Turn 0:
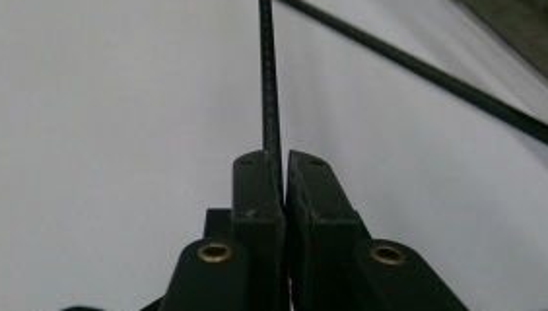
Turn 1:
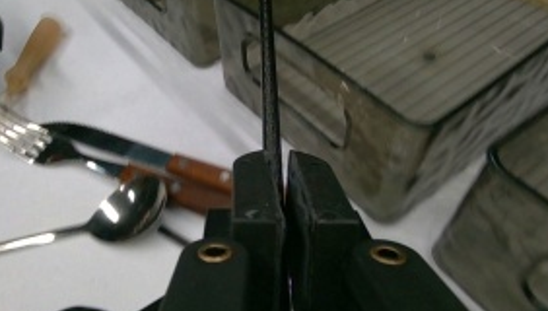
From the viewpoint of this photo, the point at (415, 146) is 176 millimetres away.
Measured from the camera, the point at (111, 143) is 257 millimetres away.
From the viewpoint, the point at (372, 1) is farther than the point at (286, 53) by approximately 148 millimetres.
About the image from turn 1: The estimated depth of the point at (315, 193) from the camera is 83 millimetres.
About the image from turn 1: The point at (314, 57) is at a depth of 191 millimetres.
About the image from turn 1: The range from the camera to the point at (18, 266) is 210 millimetres.
